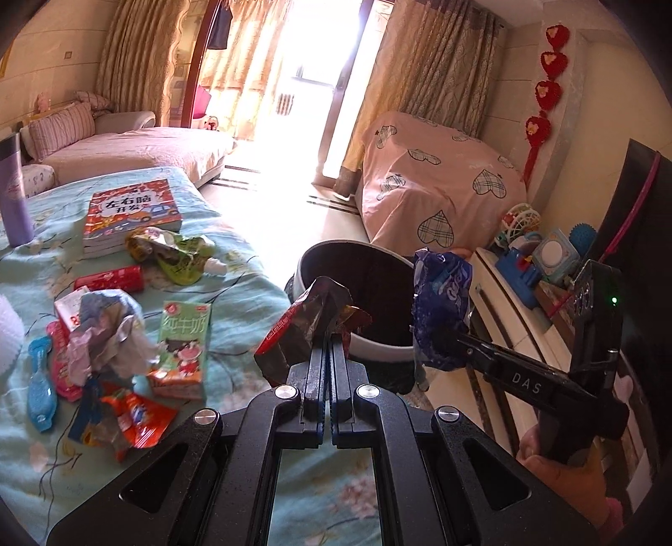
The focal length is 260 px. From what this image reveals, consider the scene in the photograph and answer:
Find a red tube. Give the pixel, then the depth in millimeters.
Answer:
(111,279), 213 millimeters

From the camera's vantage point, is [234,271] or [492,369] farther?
[234,271]

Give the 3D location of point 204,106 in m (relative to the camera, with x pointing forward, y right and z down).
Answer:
(2.638, -1.576, -2.247)

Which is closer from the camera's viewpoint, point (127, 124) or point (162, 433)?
point (162, 433)

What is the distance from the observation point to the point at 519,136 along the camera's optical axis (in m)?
1.10

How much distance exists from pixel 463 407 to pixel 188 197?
3.434 feet

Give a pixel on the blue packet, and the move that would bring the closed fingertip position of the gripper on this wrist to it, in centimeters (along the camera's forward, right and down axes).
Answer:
(439, 311), offset (6.8, 9.6, -0.6)

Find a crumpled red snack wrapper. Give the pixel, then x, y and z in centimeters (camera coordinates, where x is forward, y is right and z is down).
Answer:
(303, 325), at (11.9, -1.0, 2.3)

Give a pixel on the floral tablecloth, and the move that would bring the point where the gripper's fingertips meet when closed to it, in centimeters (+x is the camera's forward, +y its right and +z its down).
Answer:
(243, 294), offset (14.8, -8.8, -1.4)

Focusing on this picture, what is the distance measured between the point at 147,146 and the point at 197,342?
4.821 feet

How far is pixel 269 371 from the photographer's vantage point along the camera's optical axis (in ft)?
0.39

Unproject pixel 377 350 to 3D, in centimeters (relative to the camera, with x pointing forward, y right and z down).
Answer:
(23.6, 5.1, 7.1)

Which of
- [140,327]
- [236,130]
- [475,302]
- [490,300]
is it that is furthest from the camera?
[236,130]

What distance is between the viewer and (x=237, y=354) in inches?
8.74

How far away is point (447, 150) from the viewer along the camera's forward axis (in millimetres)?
1329

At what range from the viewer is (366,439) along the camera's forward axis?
6.5 centimetres

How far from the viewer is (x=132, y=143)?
1108mm

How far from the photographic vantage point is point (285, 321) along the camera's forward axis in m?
0.12

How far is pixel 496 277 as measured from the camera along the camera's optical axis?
0.98m

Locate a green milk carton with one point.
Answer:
(182, 348)

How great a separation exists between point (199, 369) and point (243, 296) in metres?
0.12

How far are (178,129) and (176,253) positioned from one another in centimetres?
195.0

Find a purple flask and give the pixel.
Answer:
[15,193]
